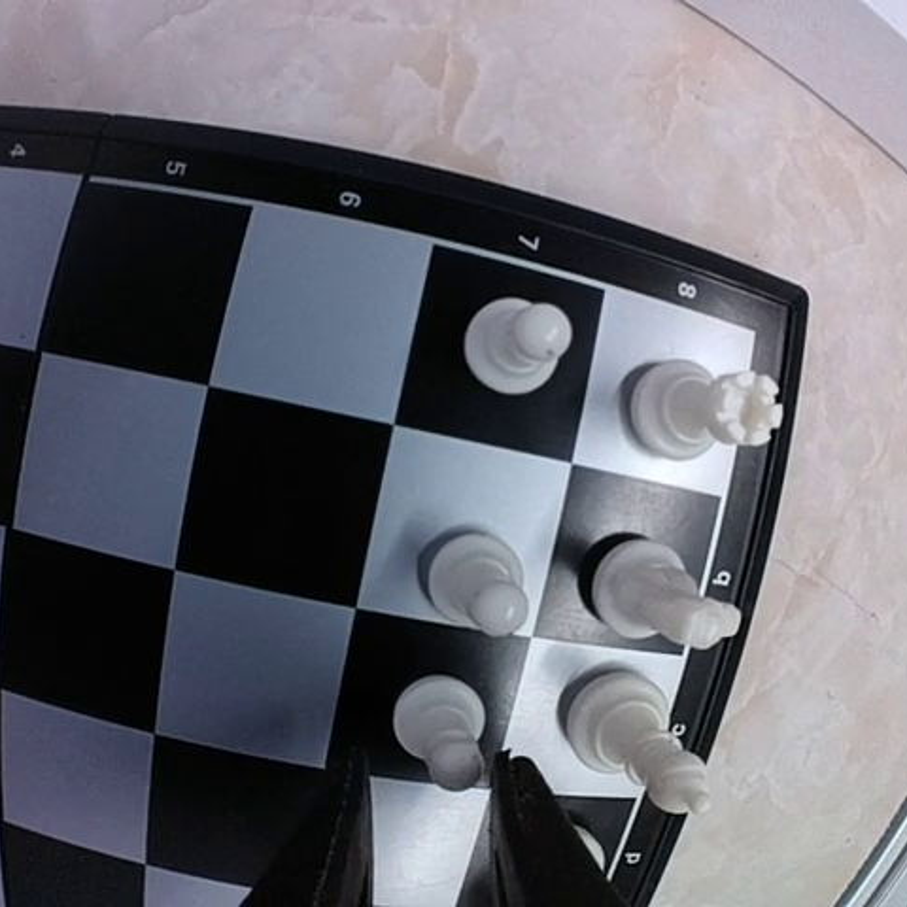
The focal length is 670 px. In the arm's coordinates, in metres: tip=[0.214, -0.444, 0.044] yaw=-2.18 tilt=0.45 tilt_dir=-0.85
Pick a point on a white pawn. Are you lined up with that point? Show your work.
White pawn: at (439, 709)
Where the gripper would land: (430, 785)
Offset right in the picture: about 0.003 m
Offset up in the picture: about 0.007 m
Picture right, in the arm's axes = (cos(yaw), sin(yaw)) = (cos(-2.18), sin(-2.18)) = (-0.572, -0.820)
Picture up, in the arm's axes = (-sin(yaw), cos(yaw)) = (0.820, -0.572)
Move = offset right * picture right + offset up * picture up = 0.003 * (-0.572, -0.820) + 0.007 * (0.820, -0.572) = (0.004, -0.006) m
New position = tip + move = (0.214, -0.444) + (0.004, -0.006) = (0.218, -0.450) m
Length of the move = sqrt(0.004^2 + (-0.006)^2) = 0.007 m
Lined up (within 0.02 m)? 0.007 < 0.02, so yes
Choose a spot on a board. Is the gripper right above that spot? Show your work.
Board: at (152, 410)
Where the gripper would land: (430, 785)
Offset right in the picture: about -0.043 m
Offset up in the picture: about 0.059 m
Picture right, in the arm's axes = (cos(yaw), sin(yaw)) = (cos(-2.18), sin(-2.18)) = (-0.572, -0.820)
Picture up, in the arm's axes = (-sin(yaw), cos(yaw)) = (0.820, -0.572)
Move = offset right * picture right + offset up * picture up = -0.043 * (-0.572, -0.820) + 0.059 * (0.820, -0.572) = (0.073, 0.002) m
New position = tip + move = (0.214, -0.444) + (0.073, 0.002) = (0.287, -0.442) m
Length of the move = sqrt(0.073^2 + 0.002^2) = 0.073 m
Lined up (within 0.02 m)? 0.073 >= 0.02, so no
